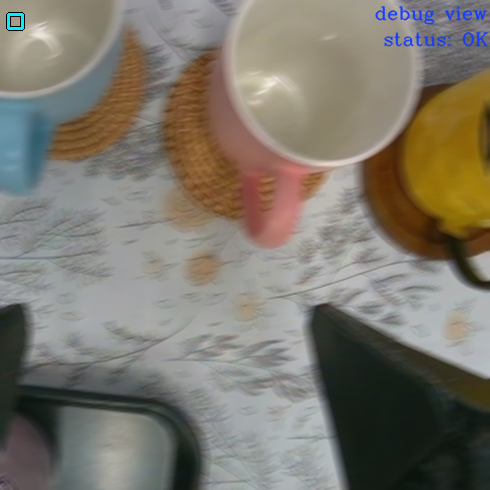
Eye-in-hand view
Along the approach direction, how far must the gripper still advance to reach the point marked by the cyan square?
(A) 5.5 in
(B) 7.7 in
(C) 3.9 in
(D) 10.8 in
(B) 7.7 in
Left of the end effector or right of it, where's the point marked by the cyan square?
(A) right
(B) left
(B) left
